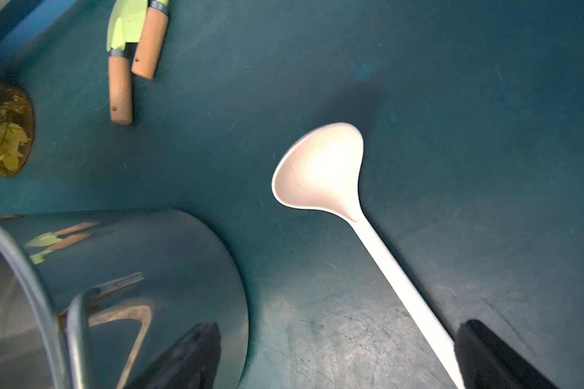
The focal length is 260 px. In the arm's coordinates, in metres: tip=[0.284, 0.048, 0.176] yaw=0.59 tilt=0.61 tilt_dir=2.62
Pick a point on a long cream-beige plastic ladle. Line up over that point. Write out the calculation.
Long cream-beige plastic ladle: at (315, 178)
Where the gripper would land: (382, 266)
Offset right in the picture ≈ -0.058 m
Offset up in the picture ≈ 0.076 m
Picture right, in the arm's axes = (cos(yaw), sin(yaw)) = (cos(0.59), sin(0.59)) = (0.831, 0.556)
Picture up, in the arm's axes = (-sin(yaw), cos(yaw)) = (-0.556, 0.831)
Move = offset right × picture right + offset up × picture up = -0.058 × (0.831, 0.556) + 0.076 × (-0.556, 0.831) = (-0.090, 0.031) m
Goal = tip + move = (0.284, 0.048) + (-0.090, 0.031) = (0.194, 0.079) m
Length of the move = √((-0.090)² + 0.031²) = 0.095 m
Lined up before moving (within 0.02 m)? 0.095 ≥ 0.02, so no
